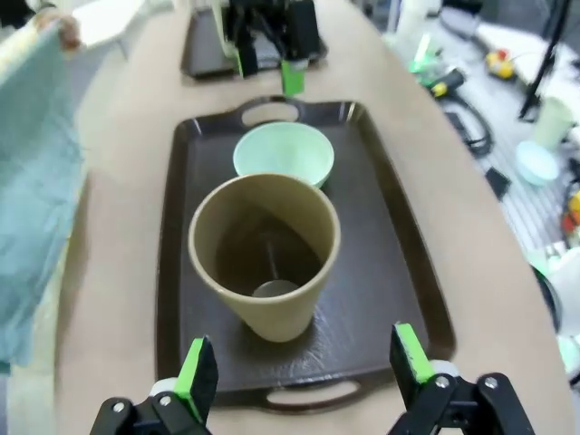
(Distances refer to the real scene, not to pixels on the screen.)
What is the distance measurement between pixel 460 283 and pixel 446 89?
603 millimetres

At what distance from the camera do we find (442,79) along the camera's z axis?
734 mm

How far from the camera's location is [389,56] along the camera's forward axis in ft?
1.984

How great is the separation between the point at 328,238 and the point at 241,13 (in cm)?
26.0

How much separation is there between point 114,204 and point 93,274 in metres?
0.106

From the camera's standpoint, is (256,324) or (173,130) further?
(173,130)

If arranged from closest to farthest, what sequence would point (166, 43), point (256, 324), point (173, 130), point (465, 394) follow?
1. point (465, 394)
2. point (256, 324)
3. point (173, 130)
4. point (166, 43)

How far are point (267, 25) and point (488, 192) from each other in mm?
362

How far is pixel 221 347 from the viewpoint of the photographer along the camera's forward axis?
0.304 meters

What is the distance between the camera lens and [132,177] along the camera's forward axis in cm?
43.6

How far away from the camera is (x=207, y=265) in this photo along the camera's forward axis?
0.663ft

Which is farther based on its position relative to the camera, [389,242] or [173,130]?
[173,130]

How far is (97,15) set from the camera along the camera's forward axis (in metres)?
0.974

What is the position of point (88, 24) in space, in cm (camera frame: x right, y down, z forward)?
(-77.7, -76.9, 93.1)

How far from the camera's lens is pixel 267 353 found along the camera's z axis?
0.986 feet

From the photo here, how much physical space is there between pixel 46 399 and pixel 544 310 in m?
0.632

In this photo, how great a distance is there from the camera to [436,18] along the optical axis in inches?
29.23

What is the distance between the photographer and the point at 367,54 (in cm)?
60.7

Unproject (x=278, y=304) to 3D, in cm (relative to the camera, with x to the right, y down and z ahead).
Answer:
(-0.5, 4.2, 16.7)

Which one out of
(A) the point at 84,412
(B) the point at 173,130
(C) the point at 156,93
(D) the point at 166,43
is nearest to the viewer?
(A) the point at 84,412

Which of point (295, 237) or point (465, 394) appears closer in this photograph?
point (465, 394)

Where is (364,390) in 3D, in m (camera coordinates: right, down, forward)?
(0.067, 0.147, 0.258)

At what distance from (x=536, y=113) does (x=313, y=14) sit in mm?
869
